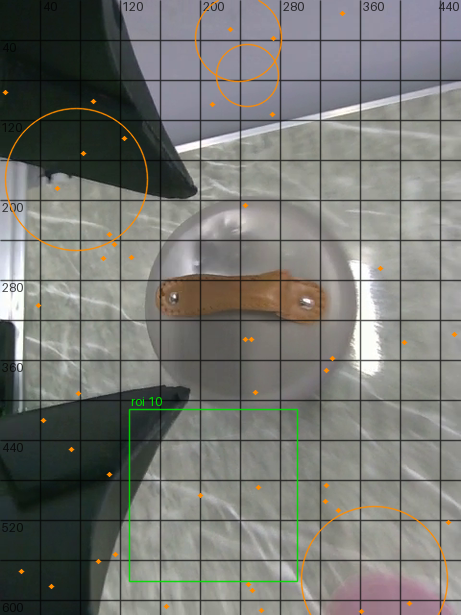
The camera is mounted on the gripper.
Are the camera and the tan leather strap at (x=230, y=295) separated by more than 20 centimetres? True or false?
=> False
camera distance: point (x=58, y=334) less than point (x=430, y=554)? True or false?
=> False
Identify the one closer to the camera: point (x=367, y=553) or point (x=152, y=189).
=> Point (x=152, y=189)
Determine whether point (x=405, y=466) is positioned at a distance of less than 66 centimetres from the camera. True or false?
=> True
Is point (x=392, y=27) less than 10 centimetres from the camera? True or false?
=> False
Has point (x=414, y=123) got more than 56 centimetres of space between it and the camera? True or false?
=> False
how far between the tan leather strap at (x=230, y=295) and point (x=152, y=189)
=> Approximately 5.8 centimetres
